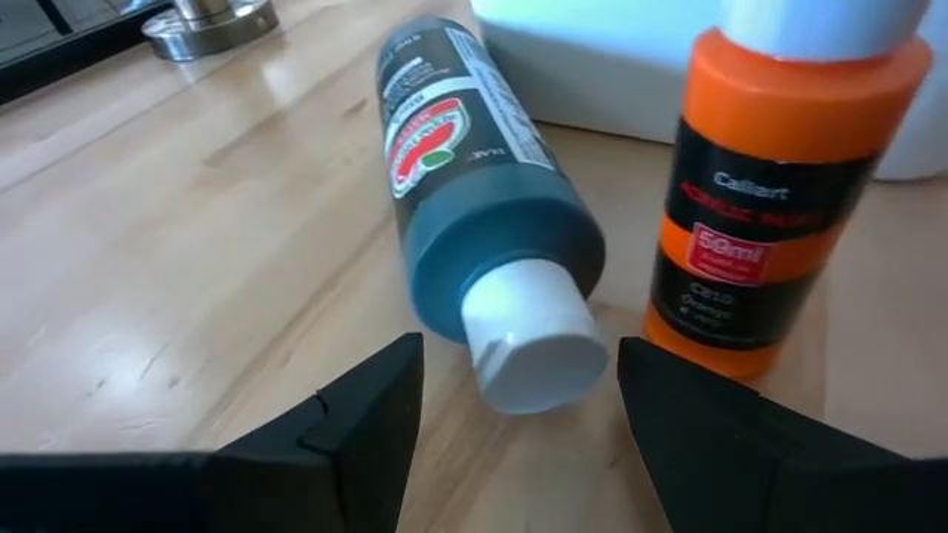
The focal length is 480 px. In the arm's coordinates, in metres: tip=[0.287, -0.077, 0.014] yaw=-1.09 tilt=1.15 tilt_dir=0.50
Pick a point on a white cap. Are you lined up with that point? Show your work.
White cap: pixel (535, 339)
Spot straight below the gripper: (522, 354)
Error right in the image ≈ 0.002 m
Error up in the image ≈ -0.011 m, after correcting for the viewing angle (in raw pixels, the point is above the landing spot)
Image right, in the arm's axes = (cos(yaw), sin(yaw)) = (cos(-1.09), sin(-1.09)) = (0.462, -0.887)
Image up, in the arm's axes = (-sin(yaw), cos(yaw)) = (0.887, 0.462)
Move = error right × image right + error up × image up = 0.002 × (0.462, -0.887) + (-0.011) × (0.887, 0.462) = (-0.009, -0.007) m
Target = tip + move = (0.287, -0.077) + (-0.009, -0.007) = (0.278, -0.084) m
Distance to move = √((-0.009)² + (-0.007)²) = 0.011 m
Lined up (within 0.02 m)? 0.011 < 0.02, so yes
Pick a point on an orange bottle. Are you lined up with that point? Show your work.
Orange bottle: pixel (808, 68)
Spot straight below the gripper: (522, 354)
Error right in the image ≈ 0.040 m
Error up in the image ≈ 0.004 m
Image right, in the arm's axes = (cos(yaw), sin(yaw)) = (cos(-1.09), sin(-1.09)) = (0.462, -0.887)
Image up, in the arm's axes = (-sin(yaw), cos(yaw)) = (0.887, 0.462)
Move = error right × image right + error up × image up = 0.040 × (0.462, -0.887) + 0.004 × (0.887, 0.462) = (0.022, -0.034) m
Target = tip + move = (0.287, -0.077) + (0.022, -0.034) = (0.309, -0.111) m
Distance to move = √(0.022² + (-0.034)²) = 0.040 m
Lined up (within 0.02 m)? 0.040 ≥ 0.02, so no
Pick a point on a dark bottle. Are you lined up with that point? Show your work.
Dark bottle: pixel (501, 236)
Spot straight below the gripper: (522, 354)
Error right in the image ≈ -0.004 m
Error up in the image ≈ 0.012 m
Image right, in the arm's axes = (cos(yaw), sin(yaw)) = (cos(-1.09), sin(-1.09)) = (0.462, -0.887)
Image up, in the arm's axes = (-sin(yaw), cos(yaw)) = (0.887, 0.462)
Move = error right × image right + error up × image up = -0.004 × (0.462, -0.887) + 0.012 × (0.887, 0.462) = (0.009, 0.009) m
Target = tip + move = (0.287, -0.077) + (0.009, 0.009) = (0.296, -0.068) m
Distance to move = √(0.009² + 0.009²) = 0.013 m
Lined up (within 0.02 m)? 0.013 < 0.02, so yes
